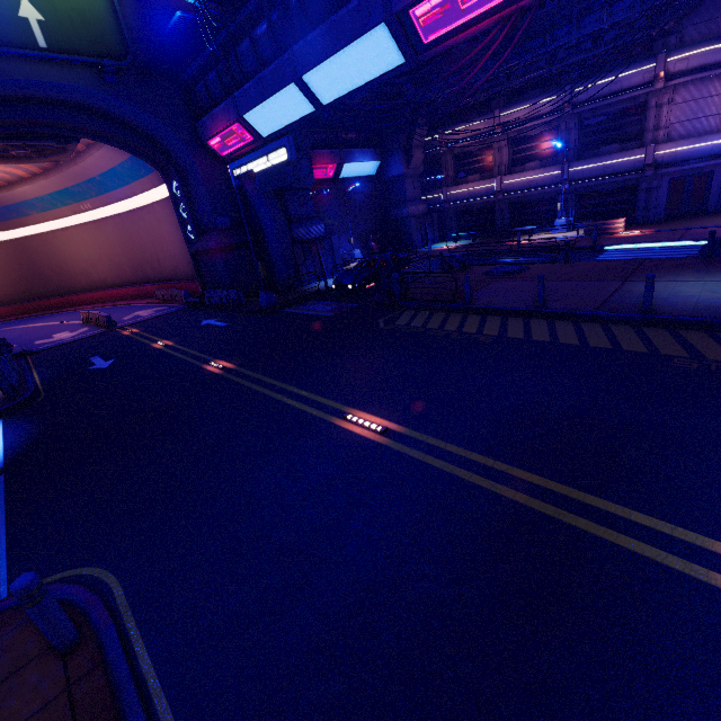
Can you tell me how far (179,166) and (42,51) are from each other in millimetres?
7533

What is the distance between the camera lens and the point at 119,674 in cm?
377

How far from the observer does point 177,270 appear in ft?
102

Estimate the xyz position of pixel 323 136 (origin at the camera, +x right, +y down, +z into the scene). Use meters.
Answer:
(-2.80, -17.11, 27.58)

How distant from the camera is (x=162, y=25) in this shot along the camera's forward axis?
19422 millimetres

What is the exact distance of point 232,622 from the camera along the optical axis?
14.0 ft

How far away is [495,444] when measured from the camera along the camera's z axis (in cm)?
643

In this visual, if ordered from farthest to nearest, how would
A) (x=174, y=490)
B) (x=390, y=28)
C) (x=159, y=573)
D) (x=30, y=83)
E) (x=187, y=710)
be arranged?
1. (x=30, y=83)
2. (x=390, y=28)
3. (x=174, y=490)
4. (x=159, y=573)
5. (x=187, y=710)

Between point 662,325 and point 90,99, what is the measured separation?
2701 centimetres

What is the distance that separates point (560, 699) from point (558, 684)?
0.11 metres

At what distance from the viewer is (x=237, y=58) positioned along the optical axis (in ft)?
54.6

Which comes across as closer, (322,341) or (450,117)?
(322,341)

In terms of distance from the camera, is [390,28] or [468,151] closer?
[390,28]

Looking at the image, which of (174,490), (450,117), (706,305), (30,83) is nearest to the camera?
(174,490)

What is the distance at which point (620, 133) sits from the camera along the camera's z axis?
78.8 ft

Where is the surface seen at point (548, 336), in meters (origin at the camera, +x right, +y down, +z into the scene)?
(5.41, -0.70, 10.40)

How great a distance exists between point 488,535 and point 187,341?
628 inches

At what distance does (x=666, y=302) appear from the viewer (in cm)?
1072

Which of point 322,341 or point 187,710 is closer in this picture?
point 187,710

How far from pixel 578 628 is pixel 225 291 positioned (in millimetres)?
23452

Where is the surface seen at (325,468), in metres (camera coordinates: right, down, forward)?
(-0.65, 1.98, 6.63)

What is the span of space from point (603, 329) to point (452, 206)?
1046 inches

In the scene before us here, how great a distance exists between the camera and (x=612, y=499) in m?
4.95
